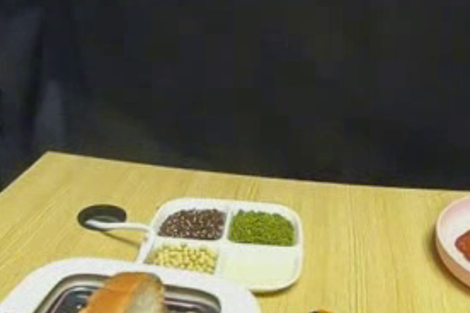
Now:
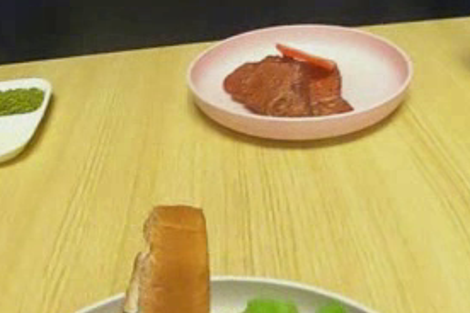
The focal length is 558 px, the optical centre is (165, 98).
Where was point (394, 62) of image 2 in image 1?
out of view
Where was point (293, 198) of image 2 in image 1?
out of view
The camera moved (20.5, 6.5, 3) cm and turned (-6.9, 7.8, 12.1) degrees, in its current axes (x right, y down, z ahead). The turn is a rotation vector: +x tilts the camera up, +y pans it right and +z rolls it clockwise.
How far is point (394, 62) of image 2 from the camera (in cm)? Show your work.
In image 1: out of view, so can't triangulate
Depth by eye ≈ 51.1 cm
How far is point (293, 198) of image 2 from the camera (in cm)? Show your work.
In image 1: out of view, so can't triangulate
Depth by eye ≈ 37.5 cm
